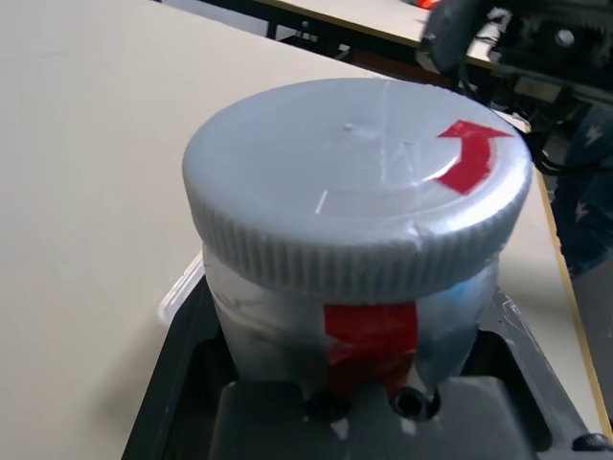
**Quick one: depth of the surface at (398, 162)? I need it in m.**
0.064 meters.

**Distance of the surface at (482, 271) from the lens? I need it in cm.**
6.3 centimeters.

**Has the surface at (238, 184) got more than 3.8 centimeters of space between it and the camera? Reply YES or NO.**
YES.

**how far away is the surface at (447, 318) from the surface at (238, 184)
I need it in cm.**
4.2 centimeters.

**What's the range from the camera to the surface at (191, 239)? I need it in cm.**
23.3 centimeters.

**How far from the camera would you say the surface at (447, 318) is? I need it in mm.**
65 millimeters.

